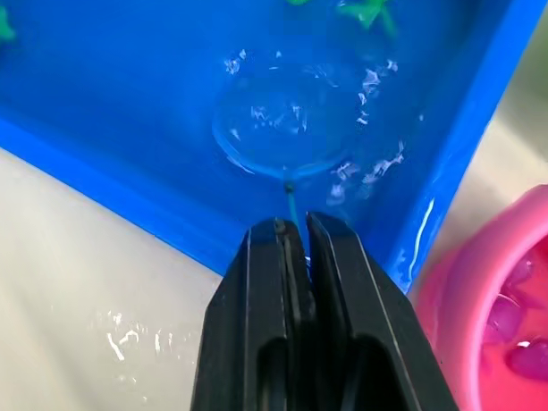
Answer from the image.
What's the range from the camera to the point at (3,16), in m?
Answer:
Roughly 0.187 m from the viewpoint.
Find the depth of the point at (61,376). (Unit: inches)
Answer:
Estimated at 7.4 in.
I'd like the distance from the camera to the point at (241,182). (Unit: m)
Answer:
Approximately 0.162 m.
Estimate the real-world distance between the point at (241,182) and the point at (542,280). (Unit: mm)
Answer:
The distance is about 136 mm.
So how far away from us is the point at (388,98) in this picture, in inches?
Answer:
Estimated at 6.5 in.
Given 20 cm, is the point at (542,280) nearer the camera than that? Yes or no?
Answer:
Yes.
